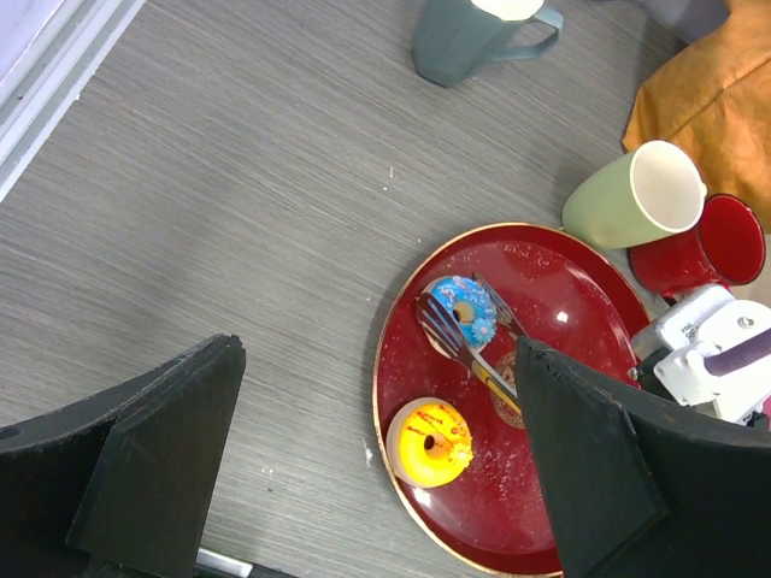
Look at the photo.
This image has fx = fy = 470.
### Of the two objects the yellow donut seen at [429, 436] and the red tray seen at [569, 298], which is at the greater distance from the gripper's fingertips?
The red tray

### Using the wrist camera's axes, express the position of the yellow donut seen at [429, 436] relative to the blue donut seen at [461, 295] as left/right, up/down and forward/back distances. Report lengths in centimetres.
2.7 centimeters left, 11.2 centimeters down, 0.9 centimeters back

